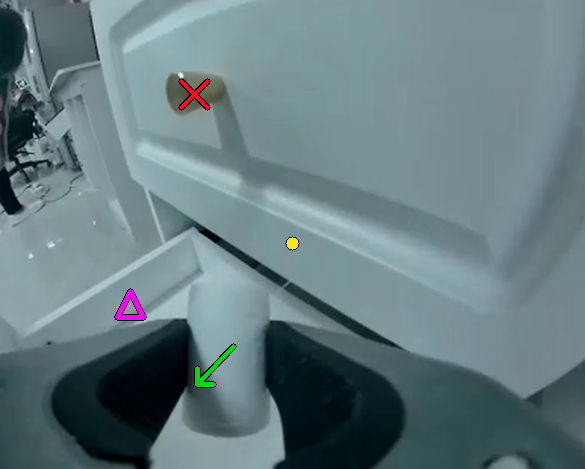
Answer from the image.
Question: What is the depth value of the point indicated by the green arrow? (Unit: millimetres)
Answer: Approximately 100 mm.

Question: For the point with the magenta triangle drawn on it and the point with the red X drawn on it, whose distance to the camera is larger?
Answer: The point with the magenta triangle drawn on it.

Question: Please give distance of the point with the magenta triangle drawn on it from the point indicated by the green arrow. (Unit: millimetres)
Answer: Approximately 246 mm.

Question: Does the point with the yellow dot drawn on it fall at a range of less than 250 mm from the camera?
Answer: Yes.

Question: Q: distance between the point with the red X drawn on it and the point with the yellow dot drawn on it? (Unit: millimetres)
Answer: Approximately 93 mm.

